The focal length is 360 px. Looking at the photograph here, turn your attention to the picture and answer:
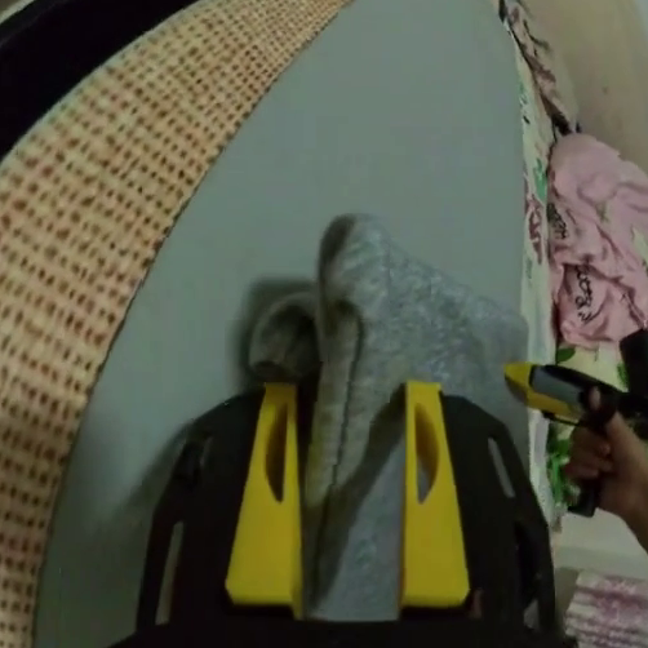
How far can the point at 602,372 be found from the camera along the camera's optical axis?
93.3 centimetres

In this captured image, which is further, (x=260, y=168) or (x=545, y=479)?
(x=545, y=479)

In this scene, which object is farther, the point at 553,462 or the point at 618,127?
the point at 618,127

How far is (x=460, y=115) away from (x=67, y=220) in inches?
21.82

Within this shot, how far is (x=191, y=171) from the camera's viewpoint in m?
0.190

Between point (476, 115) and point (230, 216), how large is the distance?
576 millimetres

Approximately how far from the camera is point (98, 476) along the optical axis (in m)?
0.140

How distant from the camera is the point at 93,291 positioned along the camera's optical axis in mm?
151

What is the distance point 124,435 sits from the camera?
152mm

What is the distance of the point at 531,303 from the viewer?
755mm

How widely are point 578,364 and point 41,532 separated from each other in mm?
1265

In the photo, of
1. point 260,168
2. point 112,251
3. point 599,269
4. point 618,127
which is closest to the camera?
point 112,251

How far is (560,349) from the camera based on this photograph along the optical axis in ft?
3.399

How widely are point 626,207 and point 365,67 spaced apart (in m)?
1.391

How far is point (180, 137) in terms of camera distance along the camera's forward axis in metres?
0.185

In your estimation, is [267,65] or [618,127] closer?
[267,65]

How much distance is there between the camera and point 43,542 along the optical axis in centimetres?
11.4

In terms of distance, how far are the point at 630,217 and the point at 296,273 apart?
1528 millimetres

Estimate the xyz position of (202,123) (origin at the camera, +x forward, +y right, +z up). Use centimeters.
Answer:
(19.6, -7.3, 12.0)

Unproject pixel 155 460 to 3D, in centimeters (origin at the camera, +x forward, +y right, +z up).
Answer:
(16.0, -8.4, -6.4)

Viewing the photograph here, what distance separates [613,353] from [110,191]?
4.299ft

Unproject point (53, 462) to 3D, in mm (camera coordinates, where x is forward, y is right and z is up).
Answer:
(127, -120, -55)

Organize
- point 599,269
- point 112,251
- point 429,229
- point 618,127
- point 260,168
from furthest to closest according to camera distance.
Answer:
point 618,127 → point 599,269 → point 429,229 → point 260,168 → point 112,251
